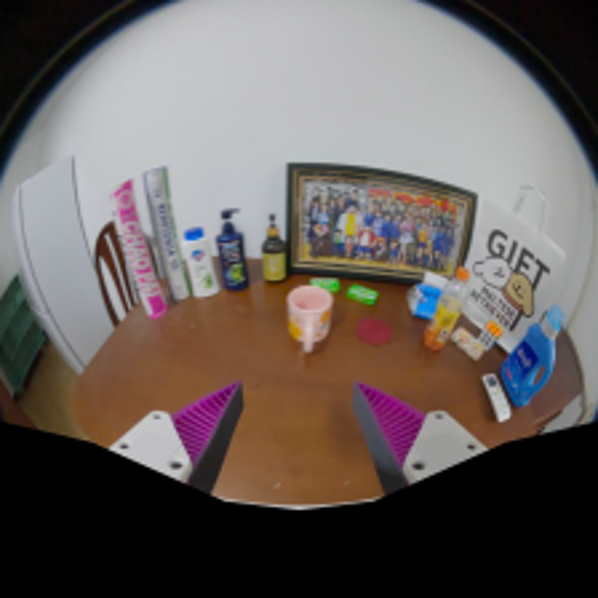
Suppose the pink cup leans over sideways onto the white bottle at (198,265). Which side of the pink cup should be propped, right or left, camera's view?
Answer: left
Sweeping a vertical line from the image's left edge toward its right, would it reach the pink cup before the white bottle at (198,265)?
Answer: no
